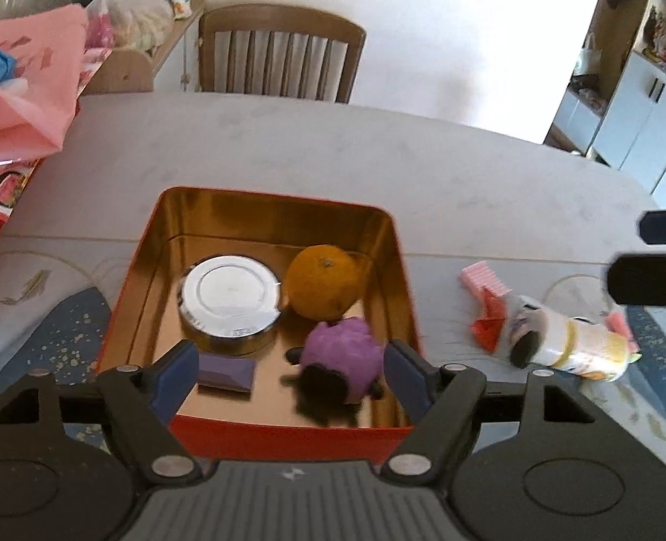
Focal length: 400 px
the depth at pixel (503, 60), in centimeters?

About 114.4 cm.

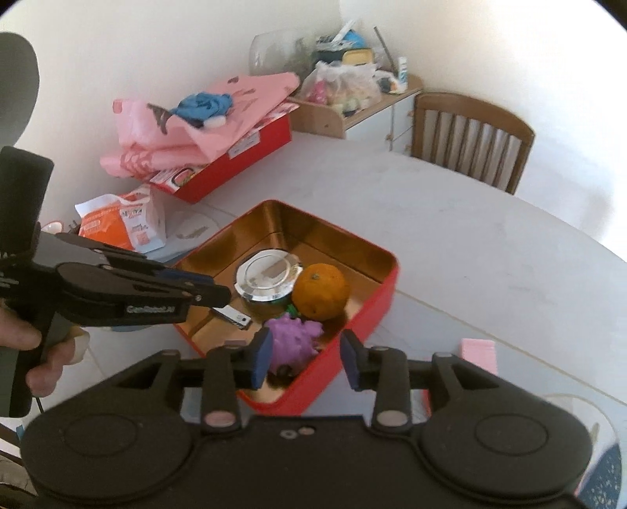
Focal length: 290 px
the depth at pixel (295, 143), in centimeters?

About 59.9 cm.

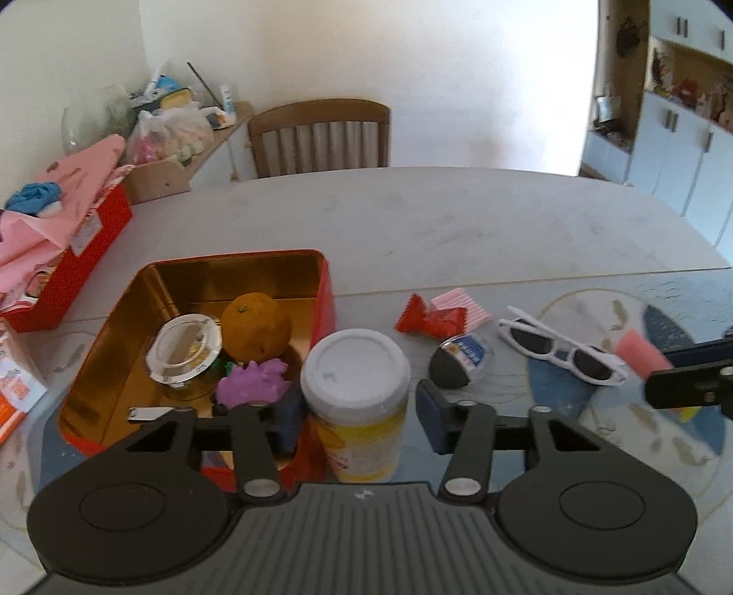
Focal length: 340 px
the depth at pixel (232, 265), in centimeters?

About 28.2 cm.

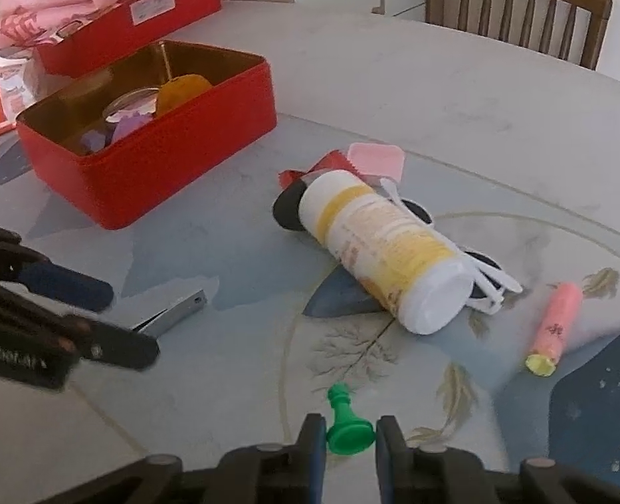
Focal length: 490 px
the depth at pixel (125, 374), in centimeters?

About 25.6 cm.

